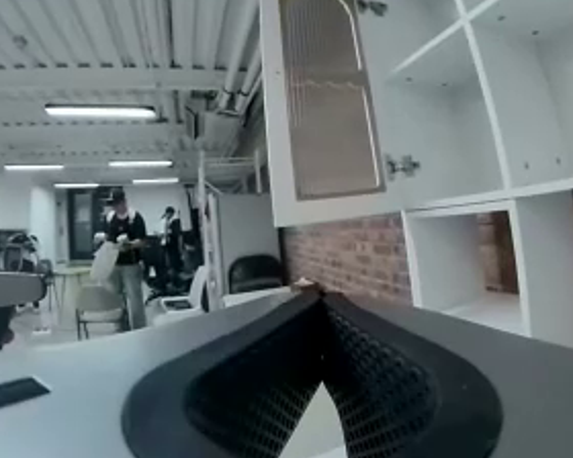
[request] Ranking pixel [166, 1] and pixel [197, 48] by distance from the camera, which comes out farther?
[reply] Looks like pixel [197, 48].
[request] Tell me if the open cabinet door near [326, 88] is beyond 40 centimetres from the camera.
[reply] yes
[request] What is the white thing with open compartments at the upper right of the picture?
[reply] It is a white cabinet or shelving unit.
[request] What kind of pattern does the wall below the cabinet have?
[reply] It has a brick pattern in reddish-brown tones.
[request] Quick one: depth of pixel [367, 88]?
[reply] About 65.1 centimetres.
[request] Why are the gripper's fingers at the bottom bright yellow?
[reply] They aren't yellow; they're black.
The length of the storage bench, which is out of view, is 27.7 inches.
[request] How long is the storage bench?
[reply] 27.7 inches
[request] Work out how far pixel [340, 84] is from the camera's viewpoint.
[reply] Looks like 63.8 centimetres.
